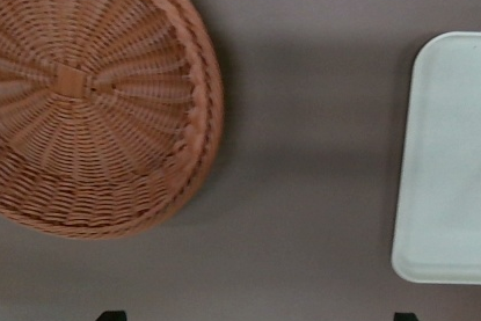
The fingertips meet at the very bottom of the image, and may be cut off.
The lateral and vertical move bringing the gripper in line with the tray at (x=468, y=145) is 0.180 meters right and 0.034 meters up.
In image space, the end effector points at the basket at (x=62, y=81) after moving up.
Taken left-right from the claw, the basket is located 0.206 meters left.
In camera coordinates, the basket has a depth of 0.417 meters.
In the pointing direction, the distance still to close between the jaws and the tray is 0.280 meters.
